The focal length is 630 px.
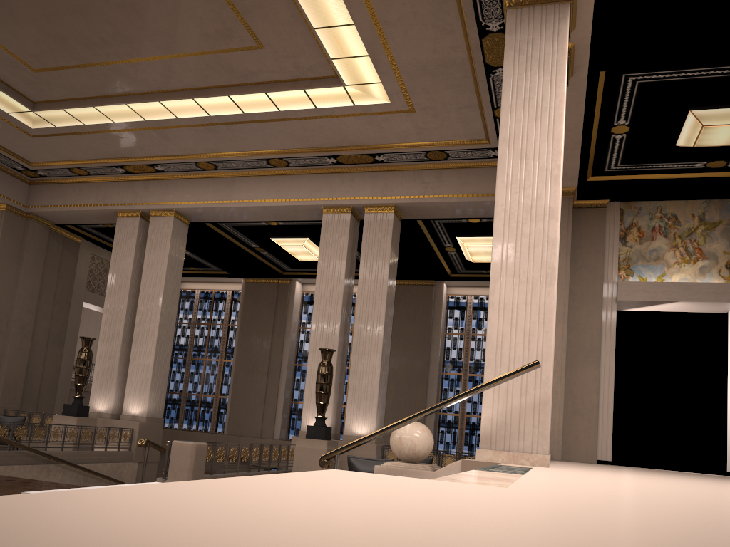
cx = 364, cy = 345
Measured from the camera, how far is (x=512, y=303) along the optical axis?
6765mm

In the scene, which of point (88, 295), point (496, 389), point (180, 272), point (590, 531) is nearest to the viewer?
point (590, 531)

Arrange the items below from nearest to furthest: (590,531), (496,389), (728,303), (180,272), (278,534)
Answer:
(278,534) → (590,531) → (496,389) → (728,303) → (180,272)

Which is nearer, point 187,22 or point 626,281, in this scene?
point 187,22

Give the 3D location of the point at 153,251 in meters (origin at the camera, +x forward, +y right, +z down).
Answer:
(16.01, -5.39, -2.41)

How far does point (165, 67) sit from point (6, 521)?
1227cm

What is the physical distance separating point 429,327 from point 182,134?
9924 mm

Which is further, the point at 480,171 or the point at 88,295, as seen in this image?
the point at 88,295

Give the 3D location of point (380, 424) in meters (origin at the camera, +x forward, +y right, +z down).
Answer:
(14.00, 0.34, 1.77)

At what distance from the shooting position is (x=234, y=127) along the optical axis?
523 inches

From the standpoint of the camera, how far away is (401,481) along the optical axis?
2445 millimetres

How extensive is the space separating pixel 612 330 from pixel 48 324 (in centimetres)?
1527

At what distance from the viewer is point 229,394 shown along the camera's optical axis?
22310mm

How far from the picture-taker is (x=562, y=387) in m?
12.0

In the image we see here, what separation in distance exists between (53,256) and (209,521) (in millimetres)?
19635

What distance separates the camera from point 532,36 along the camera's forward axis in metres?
7.20

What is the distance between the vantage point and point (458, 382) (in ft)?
67.7

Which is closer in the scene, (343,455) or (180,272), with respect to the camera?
(343,455)

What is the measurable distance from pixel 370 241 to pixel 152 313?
19.1ft

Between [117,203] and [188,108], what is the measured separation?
480 cm

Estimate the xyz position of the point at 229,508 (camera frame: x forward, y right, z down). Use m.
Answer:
(1.23, -0.27, 0.32)

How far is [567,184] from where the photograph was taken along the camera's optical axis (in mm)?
12345

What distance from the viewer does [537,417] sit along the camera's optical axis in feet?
21.3
